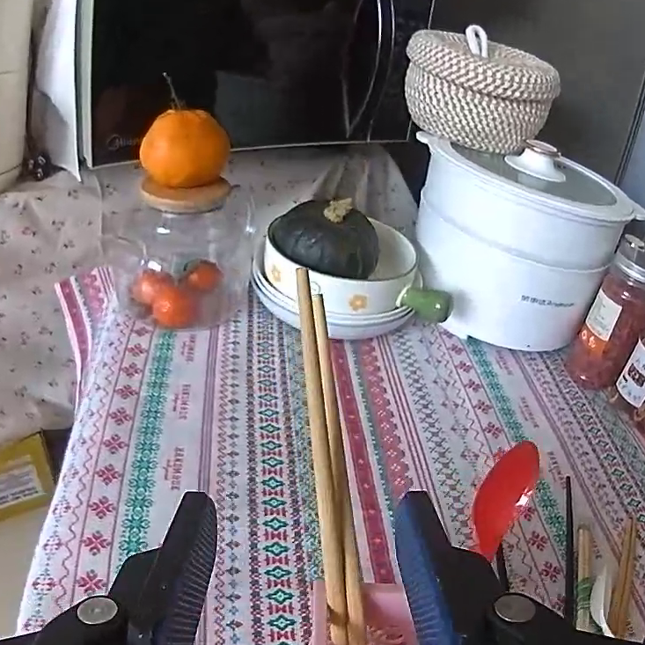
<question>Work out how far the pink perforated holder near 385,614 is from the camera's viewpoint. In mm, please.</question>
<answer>222</answer>
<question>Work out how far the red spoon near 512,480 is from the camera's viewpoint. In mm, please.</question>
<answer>214</answer>
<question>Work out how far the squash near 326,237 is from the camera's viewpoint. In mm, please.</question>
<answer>487</answer>
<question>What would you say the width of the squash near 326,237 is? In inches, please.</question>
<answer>4.1</answer>
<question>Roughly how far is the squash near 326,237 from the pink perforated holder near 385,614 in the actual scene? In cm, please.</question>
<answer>35.1</answer>
